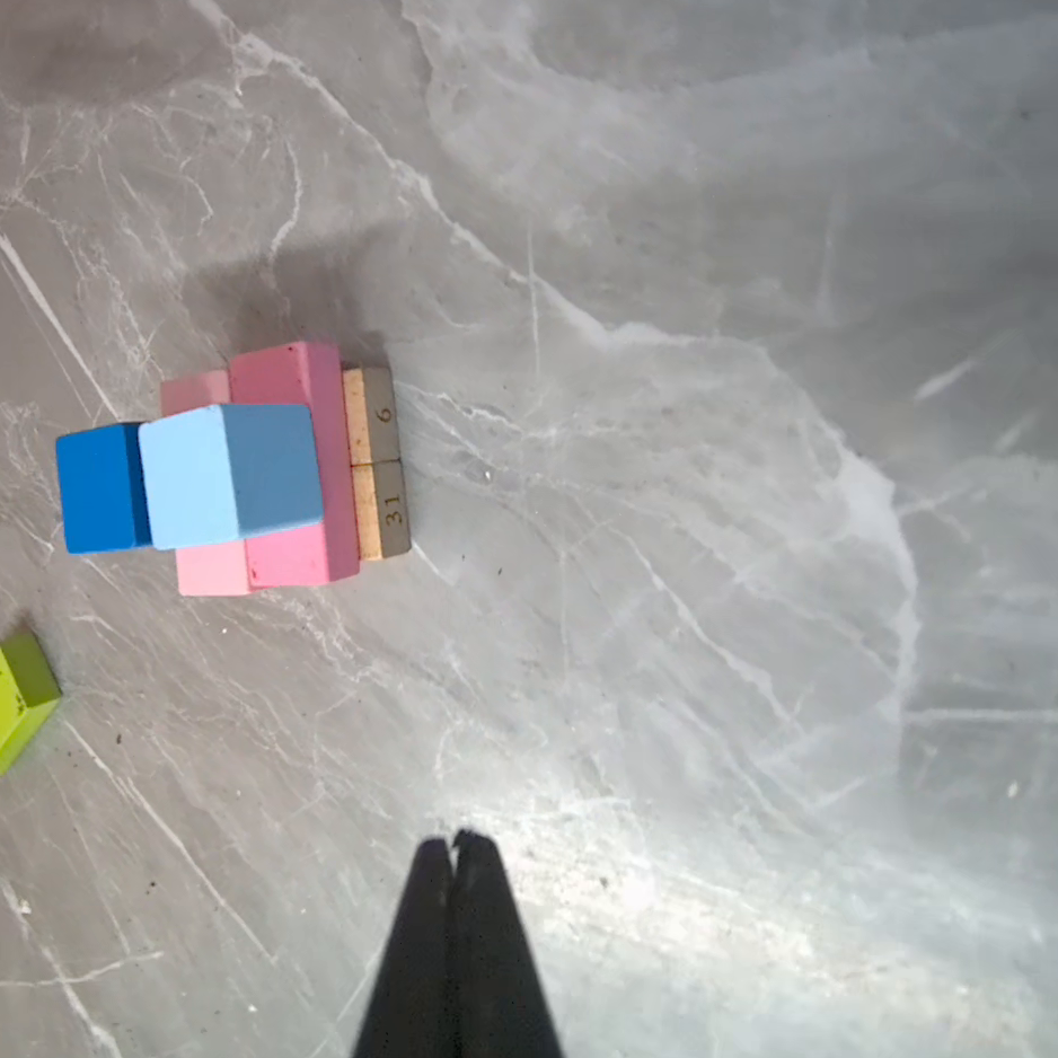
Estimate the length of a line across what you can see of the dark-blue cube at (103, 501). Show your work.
Actual span: about 3.0 cm
Opposite edges: (96, 428), (108, 551)
Span in pixels = sqrt((108 - 96)^2 + (551 - 428)^2) = 124 px
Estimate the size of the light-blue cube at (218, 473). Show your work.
Actual span: about 4.1 cm
Opposite edges: (145, 484), (315, 460)
Span in pixels = sqrt((315 - 145)^2 + (484 - 460)^2) = 172 px
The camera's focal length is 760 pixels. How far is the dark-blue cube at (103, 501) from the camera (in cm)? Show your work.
Distance = focal length * actual span / span in pixels = 760 * 3.0 / 124 = 18.4 cm
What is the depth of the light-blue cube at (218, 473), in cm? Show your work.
Distance = focal length * actual span / span in pixels = 760 * 4.1 / 172 = 18.1 cm
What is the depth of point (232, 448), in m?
0.17
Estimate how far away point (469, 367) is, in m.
0.21
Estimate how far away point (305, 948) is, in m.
0.25
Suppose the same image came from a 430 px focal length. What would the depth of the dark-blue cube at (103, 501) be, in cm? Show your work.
Distance = focal length * actual span / span in pixels = 430 * 3.0 / 124 = 10.4 cm
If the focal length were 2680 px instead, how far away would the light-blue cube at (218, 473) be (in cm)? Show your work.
Distance = focal length * actual span / span in pixels = 2680 * 4.1 / 172 = 63.9 cm
